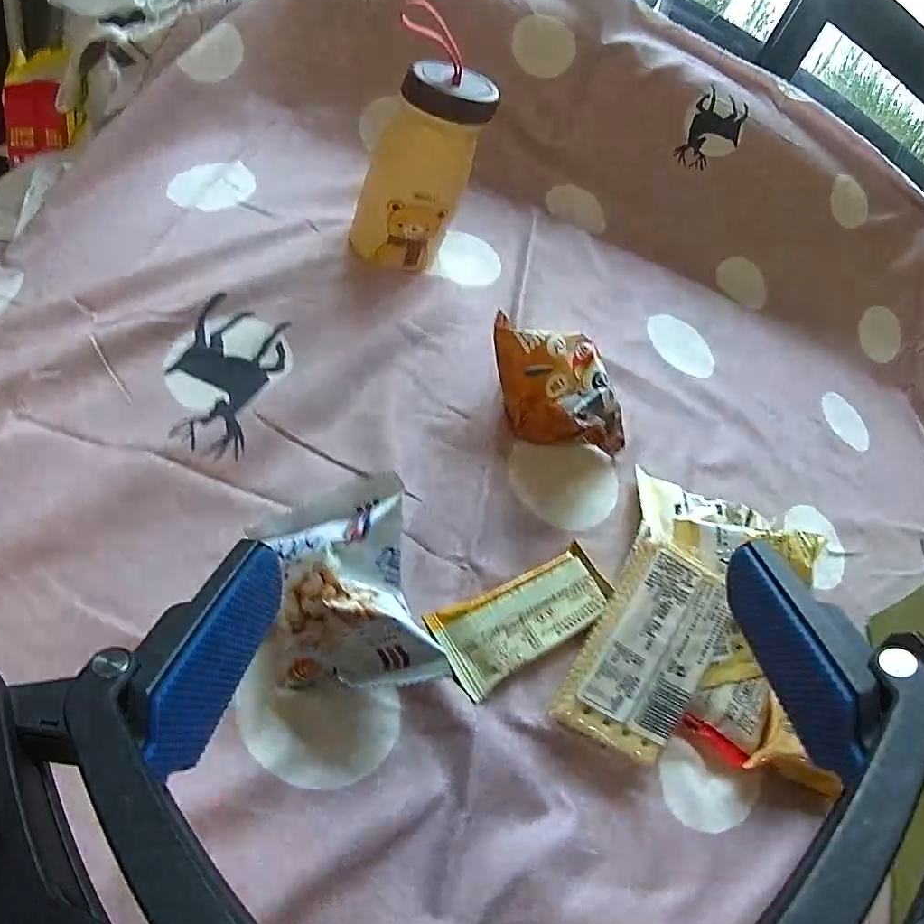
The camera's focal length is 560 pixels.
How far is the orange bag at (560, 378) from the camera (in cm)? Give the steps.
True size ~ 6.4 cm
Opposite edges: (549, 445), (568, 333)
Size in pixels = sqrt((568 - 549)**2 + (445 - 333)**2) = 114 px
Distance = focal length * true size / size in pixels = 560 * 6.4 / 114 = 31.4 cm
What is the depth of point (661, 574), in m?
0.246
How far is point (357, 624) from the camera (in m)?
0.176
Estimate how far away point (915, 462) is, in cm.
48.2
